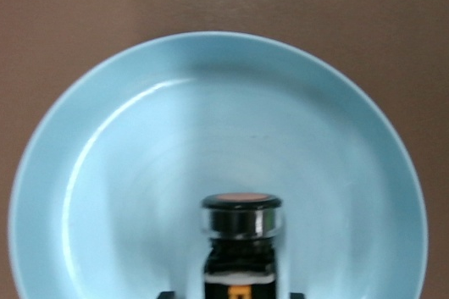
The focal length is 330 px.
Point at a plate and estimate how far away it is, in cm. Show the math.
Location: (190, 116)
Opposite edges: (10, 213), (424, 213)
Size in pixels = 424 - 10 = 414 px
Physical size ≈ 18.2 cm
Distance from the camera = focal length × physical size / size in pixels = 330 × 18.2 / 414 = 14.5 cm
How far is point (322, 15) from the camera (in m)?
0.149
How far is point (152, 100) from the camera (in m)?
0.147
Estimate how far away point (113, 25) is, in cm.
15.3
